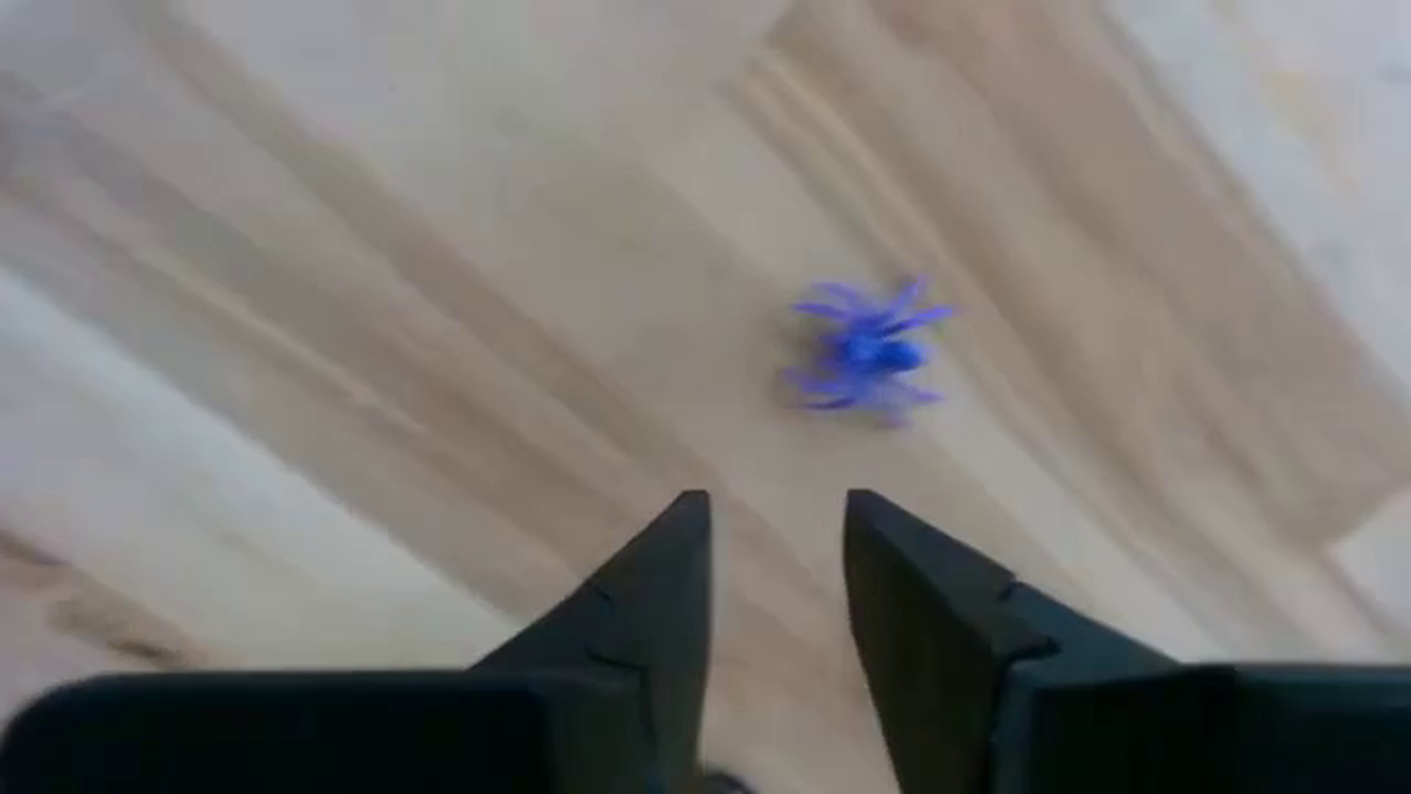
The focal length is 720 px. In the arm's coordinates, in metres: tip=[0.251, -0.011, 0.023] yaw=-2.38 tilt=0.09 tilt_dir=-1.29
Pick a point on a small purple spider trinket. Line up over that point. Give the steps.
Small purple spider trinket: pixel (865, 353)
Spot straight below the gripper: (762, 439)
Gap right in the image ≈ 0.020 m
Gap up in the image ≈ 0.017 m
Image right, in the arm's axes = (cos(yaw), sin(yaw)) = (cos(-2.38), sin(-2.38)) = (-0.724, -0.690)
Image up, in the arm's axes = (-sin(yaw), cos(yaw)) = (0.690, -0.724)
Move = gap right × image right + gap up × image up = 0.020 × (-0.724, -0.690) + 0.017 × (0.690, -0.724) = (-0.003, -0.026) m
New position = tip + move = (0.251, -0.011) + (-0.003, -0.026) = (0.248, -0.037) m
Distance to move = √((-0.003)² + (-0.026)²) = 0.026 m
Lined up already (within 0.02 m)? 0.026 ≥ 0.02, so no
